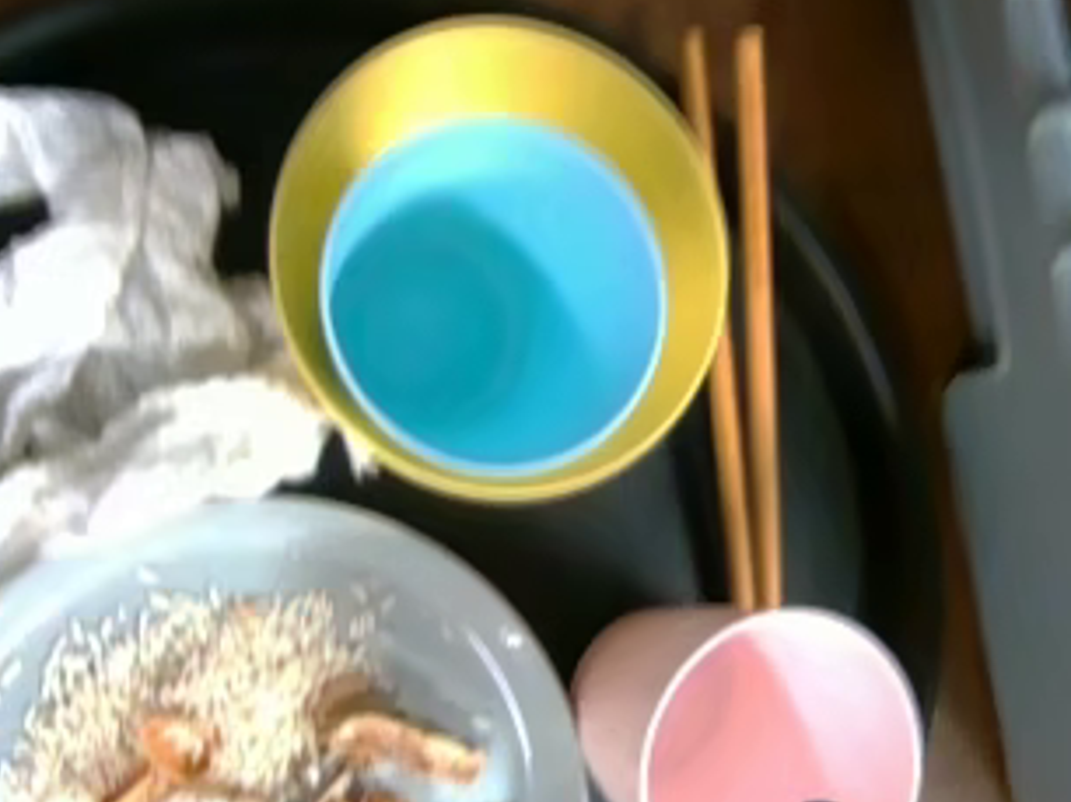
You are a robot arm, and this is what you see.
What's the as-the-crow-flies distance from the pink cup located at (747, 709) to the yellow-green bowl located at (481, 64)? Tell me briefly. 0.185 m
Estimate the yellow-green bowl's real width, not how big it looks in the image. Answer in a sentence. I'd put it at 0.115 m.
